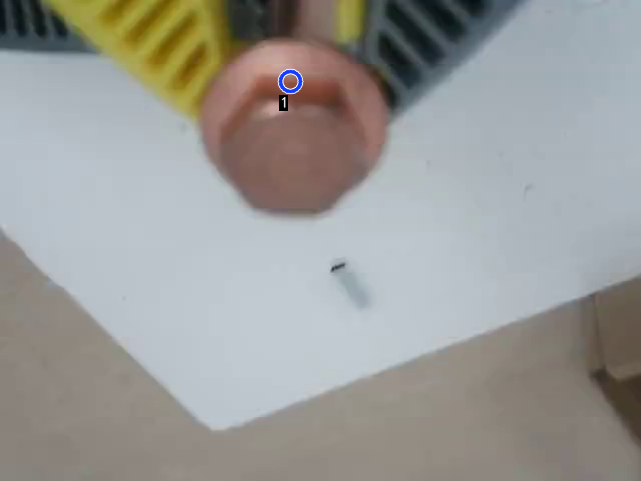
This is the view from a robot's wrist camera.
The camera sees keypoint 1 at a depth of 0.069 metres.
